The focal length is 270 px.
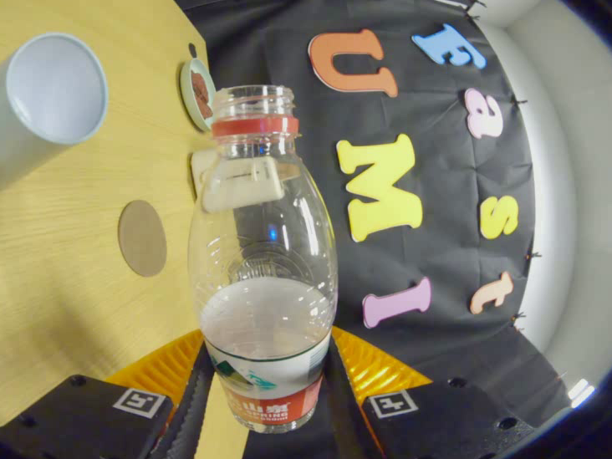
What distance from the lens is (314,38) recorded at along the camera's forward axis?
72.6 cm

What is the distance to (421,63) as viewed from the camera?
2.674 ft

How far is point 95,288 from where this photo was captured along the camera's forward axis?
19.0 centimetres

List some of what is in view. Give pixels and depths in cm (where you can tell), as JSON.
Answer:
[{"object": "small round dish", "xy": [197, 93], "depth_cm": 49.7}, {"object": "white mug", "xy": [14, 119]}, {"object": "round brown coaster", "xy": [143, 237], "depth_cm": 28.5}, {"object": "clear plastic bottle", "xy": [264, 263]}, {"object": "wooden table", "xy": [0, 314]}]

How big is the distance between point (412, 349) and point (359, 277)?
477mm

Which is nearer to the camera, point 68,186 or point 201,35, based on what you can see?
point 68,186

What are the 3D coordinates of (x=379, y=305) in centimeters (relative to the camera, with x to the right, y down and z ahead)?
(25.6, 29.6, 88.8)

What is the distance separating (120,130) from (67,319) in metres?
0.261

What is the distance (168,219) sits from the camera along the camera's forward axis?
1.161 feet

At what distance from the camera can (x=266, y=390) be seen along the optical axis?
101 millimetres

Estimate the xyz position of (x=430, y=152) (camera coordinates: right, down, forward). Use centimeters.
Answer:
(44.5, -30.2, 86.4)

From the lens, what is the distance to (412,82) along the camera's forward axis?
81.8cm

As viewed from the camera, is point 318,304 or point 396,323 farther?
point 396,323

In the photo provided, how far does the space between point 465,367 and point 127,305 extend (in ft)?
4.102

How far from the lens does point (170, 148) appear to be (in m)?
0.392

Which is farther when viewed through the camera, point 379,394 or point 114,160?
point 114,160

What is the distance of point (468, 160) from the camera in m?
0.904

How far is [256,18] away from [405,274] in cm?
115.5
